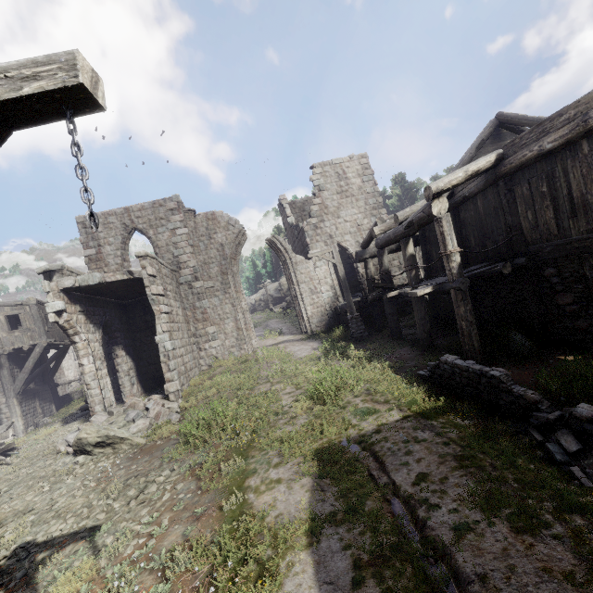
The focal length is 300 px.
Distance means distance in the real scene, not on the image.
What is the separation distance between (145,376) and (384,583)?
16963 millimetres

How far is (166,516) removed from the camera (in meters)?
5.29

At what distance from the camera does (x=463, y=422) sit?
5191 millimetres

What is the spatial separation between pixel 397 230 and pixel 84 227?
17.6m

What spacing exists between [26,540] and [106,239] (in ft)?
50.9

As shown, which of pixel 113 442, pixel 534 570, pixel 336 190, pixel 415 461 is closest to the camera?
pixel 534 570

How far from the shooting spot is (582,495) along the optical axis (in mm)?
3455

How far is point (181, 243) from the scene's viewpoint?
1795cm

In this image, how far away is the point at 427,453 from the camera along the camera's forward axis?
487cm

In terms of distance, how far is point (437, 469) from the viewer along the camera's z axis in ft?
14.6

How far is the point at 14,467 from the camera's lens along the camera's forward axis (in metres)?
10.1

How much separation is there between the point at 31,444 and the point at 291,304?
94.0ft

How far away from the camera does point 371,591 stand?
9.95ft

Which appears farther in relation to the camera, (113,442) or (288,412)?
(113,442)

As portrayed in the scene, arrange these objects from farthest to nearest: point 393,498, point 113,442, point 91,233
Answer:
point 91,233 > point 113,442 > point 393,498

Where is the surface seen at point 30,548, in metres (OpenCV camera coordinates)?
(-4.86, 4.59, 5.41)

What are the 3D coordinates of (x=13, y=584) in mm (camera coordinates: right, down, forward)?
(-4423, 4495, 4633)

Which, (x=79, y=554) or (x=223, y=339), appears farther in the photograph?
(x=223, y=339)

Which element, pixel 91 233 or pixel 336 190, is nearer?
pixel 91 233

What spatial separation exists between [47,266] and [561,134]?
53.3ft

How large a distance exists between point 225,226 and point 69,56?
59.5 ft

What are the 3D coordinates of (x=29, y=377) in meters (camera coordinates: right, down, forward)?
(-17.19, 5.21, 19.06)

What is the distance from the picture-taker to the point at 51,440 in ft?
42.6
